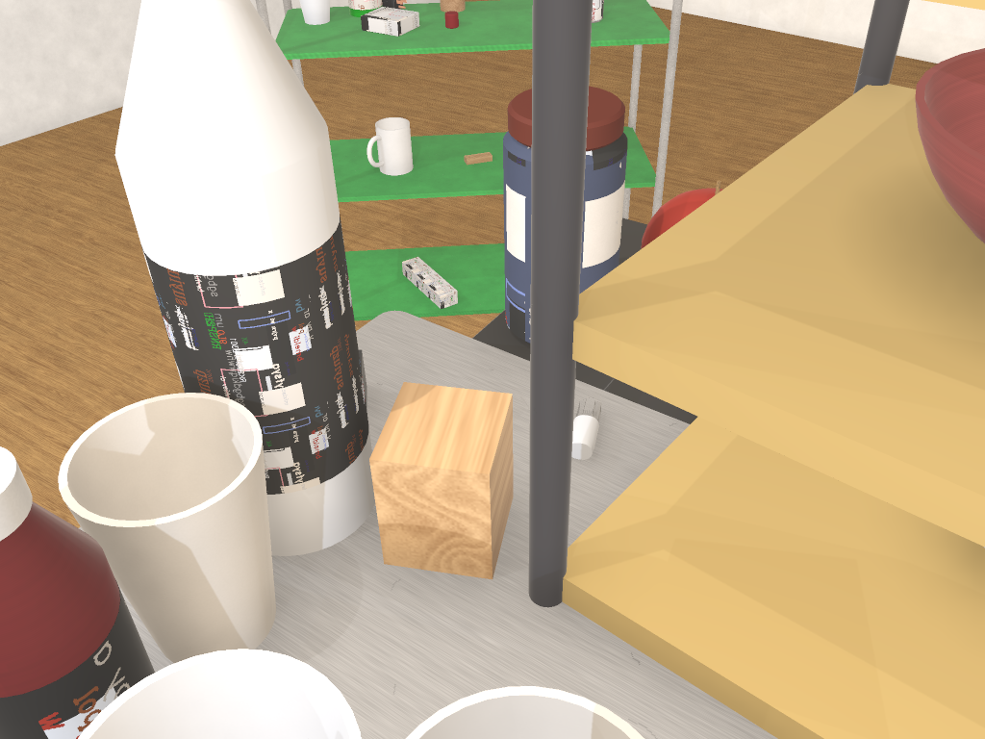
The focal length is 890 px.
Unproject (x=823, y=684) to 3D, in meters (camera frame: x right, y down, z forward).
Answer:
(0.124, 0.118, 0.334)

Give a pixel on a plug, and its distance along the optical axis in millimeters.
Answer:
(586, 428), 459 millimeters

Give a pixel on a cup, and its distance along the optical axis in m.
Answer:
(194, 551), 0.313 m

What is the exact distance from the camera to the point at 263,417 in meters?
0.360

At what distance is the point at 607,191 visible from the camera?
0.472 m

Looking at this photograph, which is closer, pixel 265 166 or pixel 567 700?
pixel 567 700

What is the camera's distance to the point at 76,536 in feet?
0.880

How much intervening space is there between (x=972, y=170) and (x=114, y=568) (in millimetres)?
316

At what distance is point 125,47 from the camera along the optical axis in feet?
9.929

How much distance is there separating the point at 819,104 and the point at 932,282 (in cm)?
296.1

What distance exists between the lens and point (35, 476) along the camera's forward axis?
1629mm

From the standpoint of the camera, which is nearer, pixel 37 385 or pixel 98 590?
pixel 98 590

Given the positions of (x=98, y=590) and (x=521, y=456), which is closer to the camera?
(x=98, y=590)

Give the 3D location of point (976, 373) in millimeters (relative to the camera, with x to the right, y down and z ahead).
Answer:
(147, 1, 271)

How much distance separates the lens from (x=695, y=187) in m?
2.514

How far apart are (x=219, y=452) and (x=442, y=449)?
91 millimetres

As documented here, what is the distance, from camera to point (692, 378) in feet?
0.905

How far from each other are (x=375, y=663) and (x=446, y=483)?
0.079m

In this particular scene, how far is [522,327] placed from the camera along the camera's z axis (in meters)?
0.528
